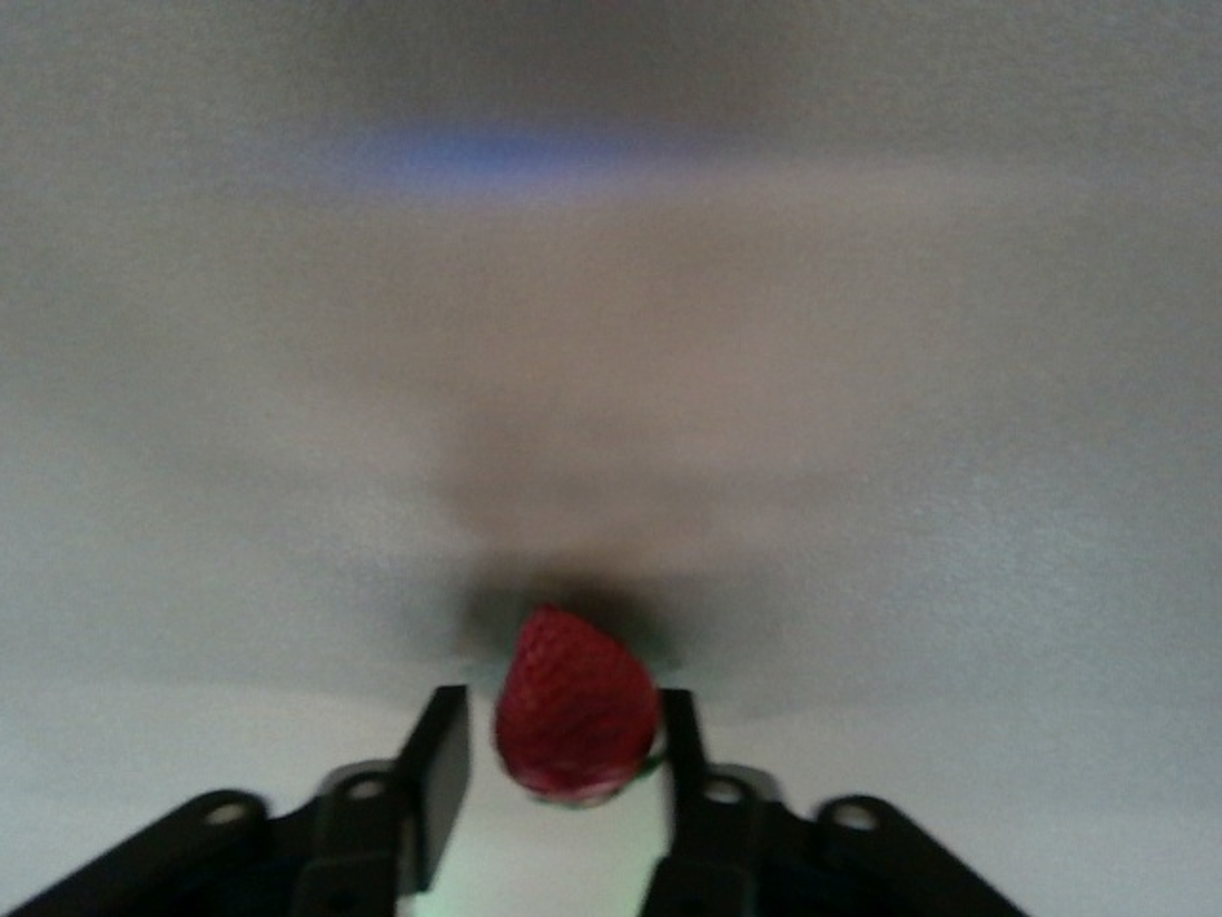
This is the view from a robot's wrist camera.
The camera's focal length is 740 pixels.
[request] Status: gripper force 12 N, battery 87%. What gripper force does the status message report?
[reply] 12 N
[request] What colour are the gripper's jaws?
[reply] The gripper's jaws are black.
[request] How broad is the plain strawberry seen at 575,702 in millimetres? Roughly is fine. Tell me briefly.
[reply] 30 millimetres, roughly.
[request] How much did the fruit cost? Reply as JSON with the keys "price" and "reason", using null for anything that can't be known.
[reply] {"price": null, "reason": "The photo doesn't show what the fruit cost."}
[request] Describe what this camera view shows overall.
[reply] A strawberry sits between the two jaws of a gripper at the bottom of the view. Behind it is a plain, pale grey surface with soft shadows and a blurry streak of light near the top. The picture is somewhat blurry and little else is in view.
